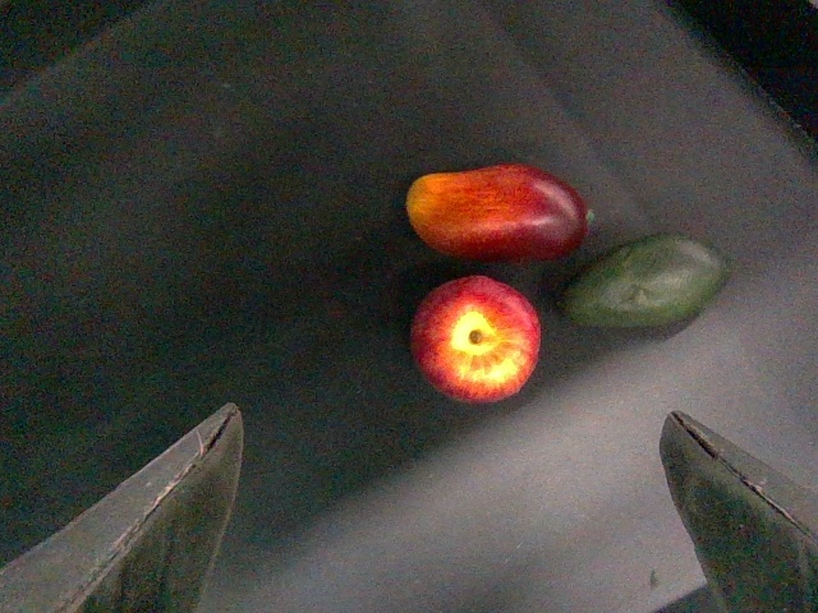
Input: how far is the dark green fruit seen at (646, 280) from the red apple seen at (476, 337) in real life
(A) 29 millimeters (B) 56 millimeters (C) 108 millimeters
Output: C
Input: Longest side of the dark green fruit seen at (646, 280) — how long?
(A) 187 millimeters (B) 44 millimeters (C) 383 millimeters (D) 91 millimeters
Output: D
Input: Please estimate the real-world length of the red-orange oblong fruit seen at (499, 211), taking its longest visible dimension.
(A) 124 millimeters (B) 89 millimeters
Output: A
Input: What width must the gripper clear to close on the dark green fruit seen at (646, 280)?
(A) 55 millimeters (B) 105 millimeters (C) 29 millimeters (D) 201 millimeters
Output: A
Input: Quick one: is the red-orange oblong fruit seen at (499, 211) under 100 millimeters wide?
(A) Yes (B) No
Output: A
